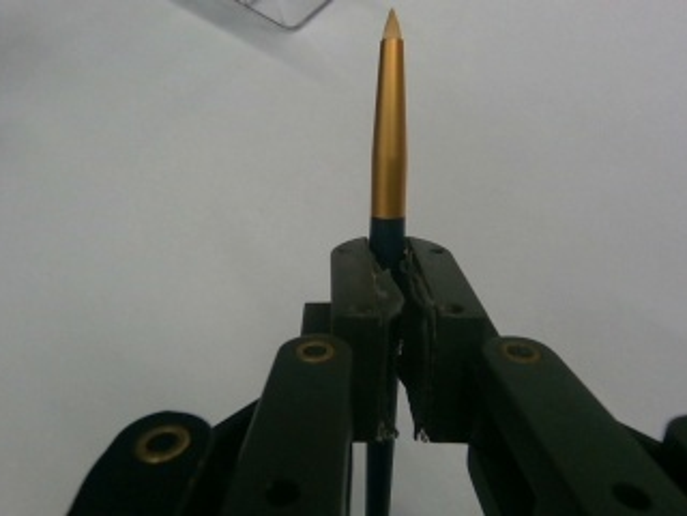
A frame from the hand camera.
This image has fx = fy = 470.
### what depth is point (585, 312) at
18.7 centimetres

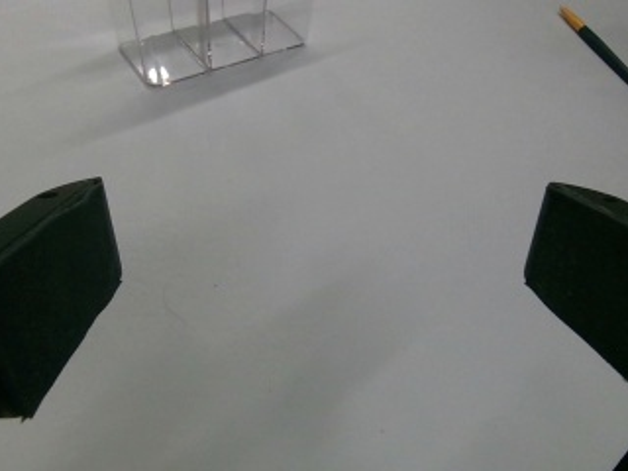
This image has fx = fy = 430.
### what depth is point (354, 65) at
31.7 centimetres

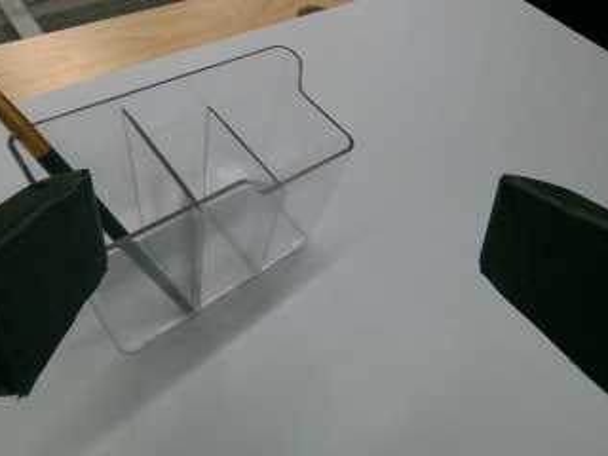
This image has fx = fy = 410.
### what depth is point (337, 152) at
19.8 centimetres

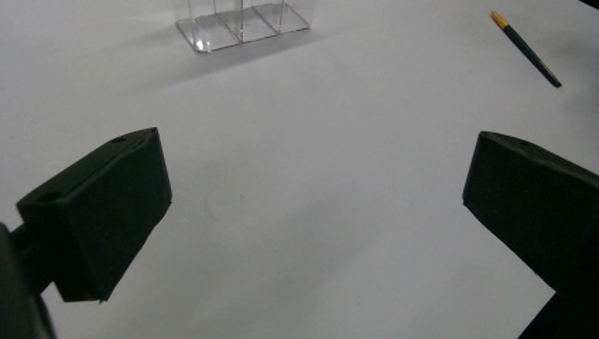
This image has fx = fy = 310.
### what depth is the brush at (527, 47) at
36.3 centimetres

